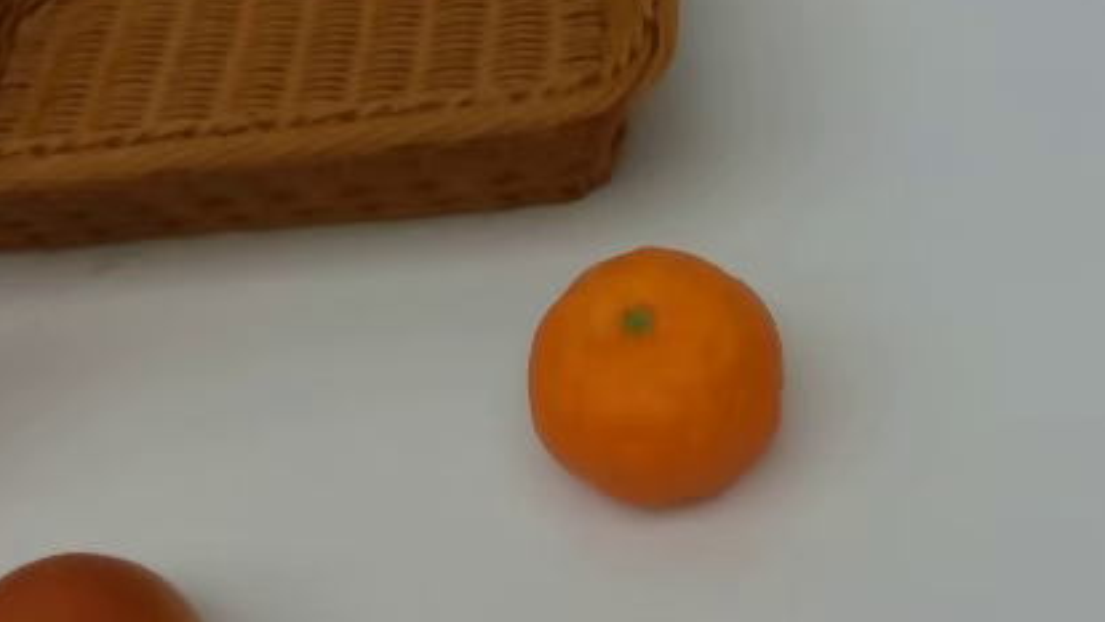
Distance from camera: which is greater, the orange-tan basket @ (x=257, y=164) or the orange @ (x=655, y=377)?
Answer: The orange-tan basket
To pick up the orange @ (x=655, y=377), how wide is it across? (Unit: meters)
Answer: 0.069 m
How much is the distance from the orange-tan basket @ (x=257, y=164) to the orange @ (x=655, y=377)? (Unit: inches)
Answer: 6.0 in
